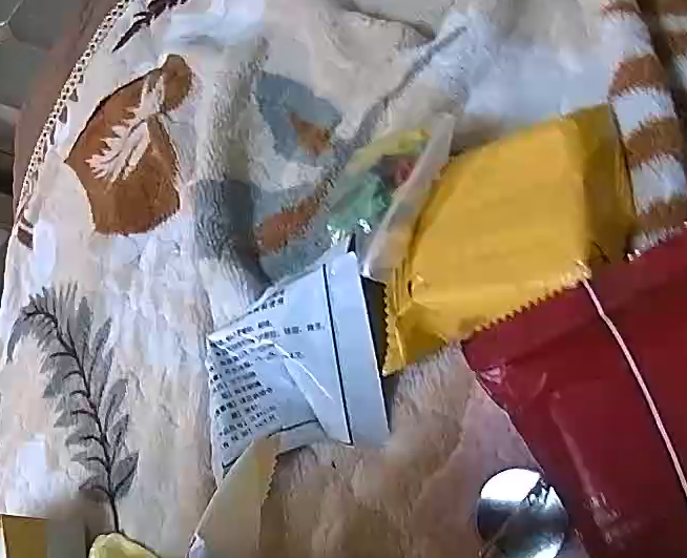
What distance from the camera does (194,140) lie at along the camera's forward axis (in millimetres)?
285

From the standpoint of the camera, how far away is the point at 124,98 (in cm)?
36.6

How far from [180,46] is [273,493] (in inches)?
9.73

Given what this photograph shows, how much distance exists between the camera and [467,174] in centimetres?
17.0

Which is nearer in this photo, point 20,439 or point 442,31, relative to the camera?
point 442,31

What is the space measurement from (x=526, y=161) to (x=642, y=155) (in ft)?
0.100

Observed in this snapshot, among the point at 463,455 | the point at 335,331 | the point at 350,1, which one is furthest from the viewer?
the point at 350,1

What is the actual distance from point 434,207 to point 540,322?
0.052 meters

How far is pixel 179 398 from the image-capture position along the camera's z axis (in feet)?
0.838

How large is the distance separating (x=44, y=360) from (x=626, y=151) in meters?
0.328

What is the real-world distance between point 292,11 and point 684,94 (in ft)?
0.579

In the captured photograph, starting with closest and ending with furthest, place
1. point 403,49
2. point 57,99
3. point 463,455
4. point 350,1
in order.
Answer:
point 463,455 < point 403,49 < point 350,1 < point 57,99

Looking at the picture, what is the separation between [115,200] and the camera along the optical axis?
0.321 meters

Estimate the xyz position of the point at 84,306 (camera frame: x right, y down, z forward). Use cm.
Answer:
(-13.7, 1.2, 32.6)

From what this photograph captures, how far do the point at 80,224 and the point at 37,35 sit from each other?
832mm

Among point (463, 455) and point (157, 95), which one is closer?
point (463, 455)

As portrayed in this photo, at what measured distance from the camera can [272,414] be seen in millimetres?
207

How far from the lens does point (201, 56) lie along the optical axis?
0.305 meters

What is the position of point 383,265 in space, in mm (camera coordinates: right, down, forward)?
(11, -4, 182)

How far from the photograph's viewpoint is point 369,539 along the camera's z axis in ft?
0.600

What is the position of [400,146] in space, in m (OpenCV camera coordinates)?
(0.018, -0.039, 0.188)

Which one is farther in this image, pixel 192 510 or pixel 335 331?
pixel 192 510

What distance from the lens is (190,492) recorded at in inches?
9.19
